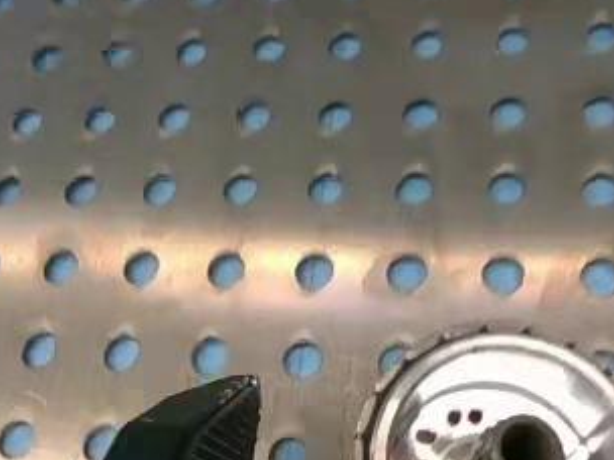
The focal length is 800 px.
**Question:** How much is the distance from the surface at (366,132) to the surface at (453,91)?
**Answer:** 0.019 m

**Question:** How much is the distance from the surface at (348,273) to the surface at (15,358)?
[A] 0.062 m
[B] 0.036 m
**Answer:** A

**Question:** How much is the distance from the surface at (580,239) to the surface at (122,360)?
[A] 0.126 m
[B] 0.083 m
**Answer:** B

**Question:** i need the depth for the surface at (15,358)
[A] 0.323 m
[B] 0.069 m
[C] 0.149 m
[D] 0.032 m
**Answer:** C

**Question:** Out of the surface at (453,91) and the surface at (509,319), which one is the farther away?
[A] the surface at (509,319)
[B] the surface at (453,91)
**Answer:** B

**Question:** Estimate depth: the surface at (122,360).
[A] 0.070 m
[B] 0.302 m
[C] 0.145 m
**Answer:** C

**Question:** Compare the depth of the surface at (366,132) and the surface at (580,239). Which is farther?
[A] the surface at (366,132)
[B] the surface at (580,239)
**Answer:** A

